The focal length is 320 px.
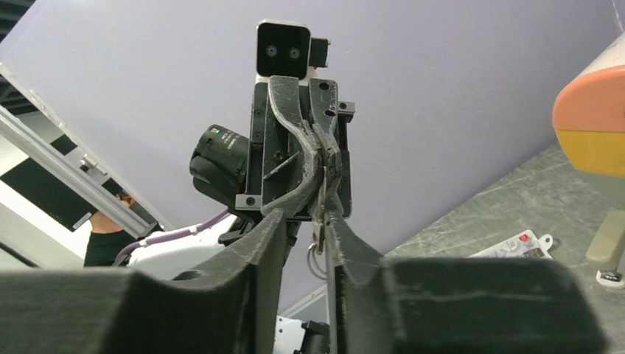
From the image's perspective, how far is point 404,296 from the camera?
3.3 centimetres

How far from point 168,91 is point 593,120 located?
0.720 meters

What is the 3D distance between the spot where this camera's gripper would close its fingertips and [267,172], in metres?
0.068

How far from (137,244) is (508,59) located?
72.3cm

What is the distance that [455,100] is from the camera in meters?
0.647

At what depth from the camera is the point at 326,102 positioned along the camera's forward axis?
0.220 meters

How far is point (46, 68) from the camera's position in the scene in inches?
26.33

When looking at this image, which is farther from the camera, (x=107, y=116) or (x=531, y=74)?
(x=107, y=116)

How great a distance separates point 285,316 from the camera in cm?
85.2

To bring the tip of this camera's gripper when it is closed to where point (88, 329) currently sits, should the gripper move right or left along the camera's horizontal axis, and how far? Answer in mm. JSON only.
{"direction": "left", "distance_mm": 16}

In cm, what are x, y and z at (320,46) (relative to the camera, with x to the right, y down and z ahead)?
(0.2, -10.5, 26.1)

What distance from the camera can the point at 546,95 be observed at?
64.4 cm

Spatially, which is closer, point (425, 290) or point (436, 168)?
point (425, 290)

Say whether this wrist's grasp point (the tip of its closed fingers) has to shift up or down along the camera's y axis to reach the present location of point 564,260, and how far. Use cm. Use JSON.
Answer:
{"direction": "down", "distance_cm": 10.8}

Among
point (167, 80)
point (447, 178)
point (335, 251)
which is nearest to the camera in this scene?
point (335, 251)

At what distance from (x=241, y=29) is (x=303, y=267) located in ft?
1.849

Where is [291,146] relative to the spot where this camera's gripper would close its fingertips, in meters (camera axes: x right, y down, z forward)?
(-0.012, -0.038, 0.063)

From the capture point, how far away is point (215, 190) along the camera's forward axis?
31.1 cm

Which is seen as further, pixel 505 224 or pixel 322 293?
pixel 322 293

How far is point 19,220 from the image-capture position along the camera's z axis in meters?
2.535

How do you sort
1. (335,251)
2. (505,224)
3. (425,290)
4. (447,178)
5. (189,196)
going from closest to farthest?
(425,290), (335,251), (505,224), (447,178), (189,196)

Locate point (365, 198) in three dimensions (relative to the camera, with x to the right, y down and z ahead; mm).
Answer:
(109, 53, 733)

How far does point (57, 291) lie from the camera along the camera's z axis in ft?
0.105

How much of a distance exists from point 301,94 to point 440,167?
0.554m

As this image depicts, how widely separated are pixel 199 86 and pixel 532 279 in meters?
0.719

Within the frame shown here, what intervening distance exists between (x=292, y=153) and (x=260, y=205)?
41mm

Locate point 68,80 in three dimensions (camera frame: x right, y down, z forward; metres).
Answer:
(-0.532, -0.203, 0.674)
